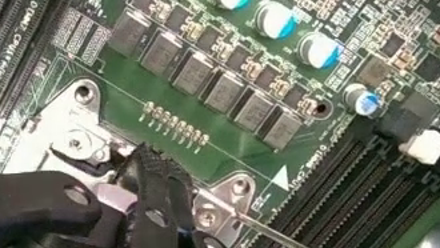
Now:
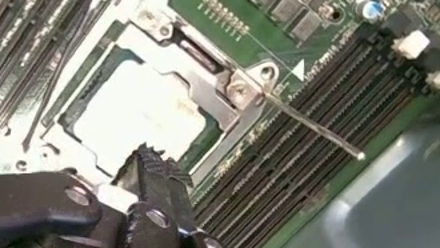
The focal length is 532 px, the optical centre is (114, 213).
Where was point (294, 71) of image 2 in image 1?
[274, 180]
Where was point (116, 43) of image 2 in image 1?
hidden
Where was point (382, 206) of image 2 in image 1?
out of view
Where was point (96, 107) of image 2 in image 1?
out of view
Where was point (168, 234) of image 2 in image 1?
on the gripper
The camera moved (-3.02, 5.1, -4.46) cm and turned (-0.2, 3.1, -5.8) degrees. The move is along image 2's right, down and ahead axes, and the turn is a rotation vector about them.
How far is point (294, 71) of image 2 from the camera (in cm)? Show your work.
Same point in image 1: (274, 180)
Lens distortion: small
Without the rotation = (274, 180) rotated by (0.2, -3.1, 5.8) degrees = (246, 193)
Disparity in y = 193 - 71 = 122 px
Pixels from centre = 193 - 213 = -20 px
Depth = (focal length * move down - pixels from centre * move ahead) / disparity = (532 * 5.1 - (-20) * (-4.46)) / 122 = (2713.2 - 89.2) / 122 = 2624 / 122 = 21.5 cm
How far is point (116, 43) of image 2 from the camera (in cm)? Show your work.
Same point in image 1: hidden, so can't triangulate
Depth by eye ~ 20.2 cm
